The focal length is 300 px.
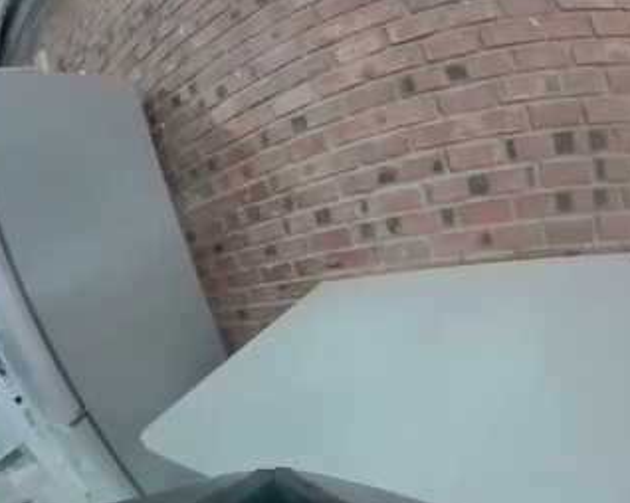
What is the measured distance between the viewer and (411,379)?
0.305 m

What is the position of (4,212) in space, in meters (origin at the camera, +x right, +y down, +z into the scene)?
(-0.615, -0.121, 0.436)

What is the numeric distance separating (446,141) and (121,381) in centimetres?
92.3

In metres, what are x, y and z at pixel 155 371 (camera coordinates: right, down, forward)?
(-0.429, 0.310, 0.687)

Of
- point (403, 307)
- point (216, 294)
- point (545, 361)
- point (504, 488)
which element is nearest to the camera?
point (504, 488)

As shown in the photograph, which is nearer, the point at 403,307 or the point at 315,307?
the point at 403,307

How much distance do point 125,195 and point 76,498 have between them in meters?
1.535

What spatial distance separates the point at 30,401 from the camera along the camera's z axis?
55.3 cm

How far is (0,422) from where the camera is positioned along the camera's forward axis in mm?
1078

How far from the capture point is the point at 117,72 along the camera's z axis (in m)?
0.907

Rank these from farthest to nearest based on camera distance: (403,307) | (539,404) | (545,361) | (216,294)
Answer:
(216,294) → (403,307) → (545,361) → (539,404)

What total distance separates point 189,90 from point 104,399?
0.877 m

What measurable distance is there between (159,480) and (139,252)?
0.642 meters

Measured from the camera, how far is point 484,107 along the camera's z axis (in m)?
0.581

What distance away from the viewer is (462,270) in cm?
63.1

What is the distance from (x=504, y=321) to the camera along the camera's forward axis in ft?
1.233

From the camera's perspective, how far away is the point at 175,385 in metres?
0.730

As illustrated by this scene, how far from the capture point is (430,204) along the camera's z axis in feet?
2.190

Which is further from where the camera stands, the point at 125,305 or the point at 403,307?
the point at 125,305

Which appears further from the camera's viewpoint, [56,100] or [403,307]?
[56,100]

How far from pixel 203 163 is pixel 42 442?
1.265 metres

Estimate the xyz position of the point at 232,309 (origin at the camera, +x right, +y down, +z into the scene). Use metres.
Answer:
(-0.276, 0.191, 0.969)

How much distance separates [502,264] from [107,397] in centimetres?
94.7
